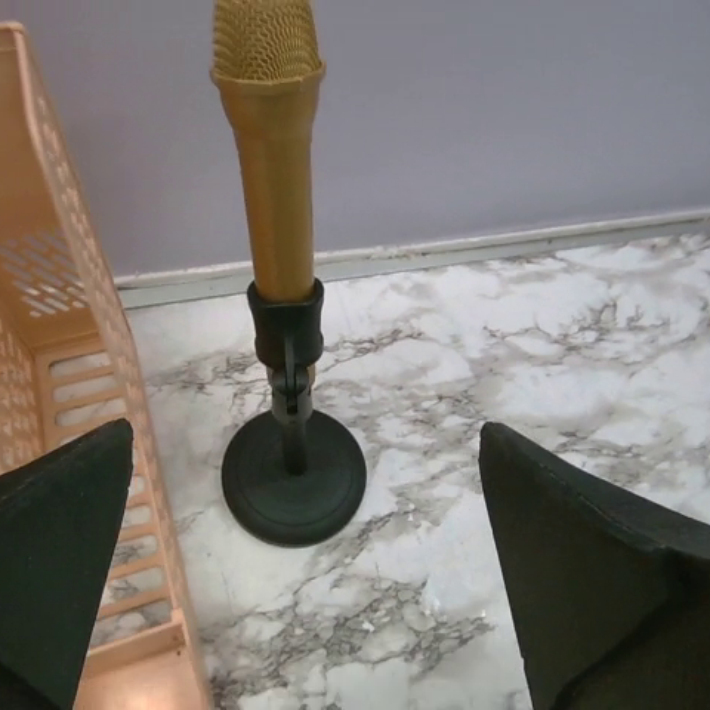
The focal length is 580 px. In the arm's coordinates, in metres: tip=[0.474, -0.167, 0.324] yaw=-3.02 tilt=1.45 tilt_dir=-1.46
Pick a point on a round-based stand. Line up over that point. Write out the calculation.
Round-based stand: at (289, 511)
Spot straight below the gripper: (274, 627)
Error right in the image ≈ 0.006 m
Error up in the image ≈ 0.078 m
Image right, in the arm's axes = (cos(yaw), sin(yaw)) = (cos(-3.02), sin(-3.02)) = (-0.993, -0.121)
Image up, in the arm's axes = (-sin(yaw), cos(yaw)) = (0.121, -0.993)
Move = error right × image right + error up × image up = 0.006 × (-0.993, -0.121) + 0.078 × (0.121, -0.993) = (0.003, -0.078) m
Target = tip + move = (0.474, -0.167) + (0.003, -0.078) = (0.477, -0.245) m
Distance to move = √(0.003² + (-0.078)²) = 0.078 m
Lined up before the move (within 0.02 m)? 0.078 ≥ 0.02, so no
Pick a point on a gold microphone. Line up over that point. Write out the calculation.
Gold microphone: at (292, 466)
Spot straight below the gripper: (274, 627)
Error right in the image ≈ 0.007 m
Error up in the image ≈ 0.104 m
Image right, in the arm's axes = (cos(yaw), sin(yaw)) = (cos(-3.02), sin(-3.02)) = (-0.993, -0.121)
Image up, in the arm's axes = (-sin(yaw), cos(yaw)) = (0.121, -0.993)
Move = error right × image right + error up × image up = 0.007 × (-0.993, -0.121) + 0.104 × (0.121, -0.993) = (0.006, -0.104) m
Target = tip + move = (0.474, -0.167) + (0.006, -0.104) = (0.480, -0.271) m
Distance to move = √(0.006² + (-0.104)²) = 0.104 m
Lined up before the move (within 0.02 m)? 0.104 ≥ 0.02, so no
